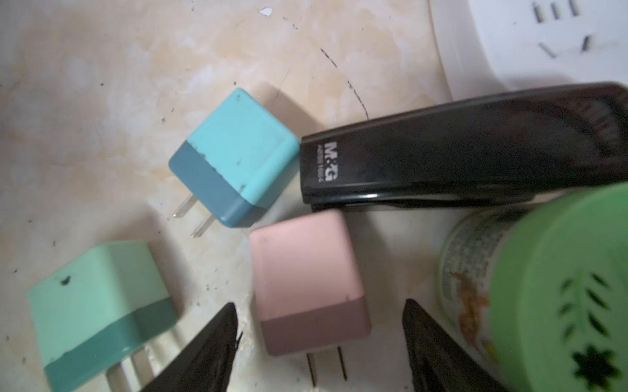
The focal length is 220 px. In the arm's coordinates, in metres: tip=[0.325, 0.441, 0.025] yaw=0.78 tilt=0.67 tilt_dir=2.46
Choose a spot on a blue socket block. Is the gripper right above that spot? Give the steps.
Blue socket block: at (234, 162)
Where the gripper would land: (315, 316)
Error right in the picture ≈ -0.031 m
Error up in the picture ≈ 0.060 m
Picture right, in the arm's axes = (cos(yaw), sin(yaw)) = (cos(0.78), sin(0.78)) = (0.711, 0.703)
Picture up, in the arm's axes = (-sin(yaw), cos(yaw)) = (-0.703, 0.711)
Move = error right × picture right + error up × picture up = -0.031 × (0.711, 0.703) + 0.060 × (-0.703, 0.711) = (-0.064, 0.021) m
New position = tip + move = (0.325, 0.441) + (-0.064, 0.021) = (0.261, 0.462) m
Length of the move = √((-0.064)² + 0.021²) = 0.067 m
Lined up (within 0.02 m)? 0.067 ≥ 0.02, so no
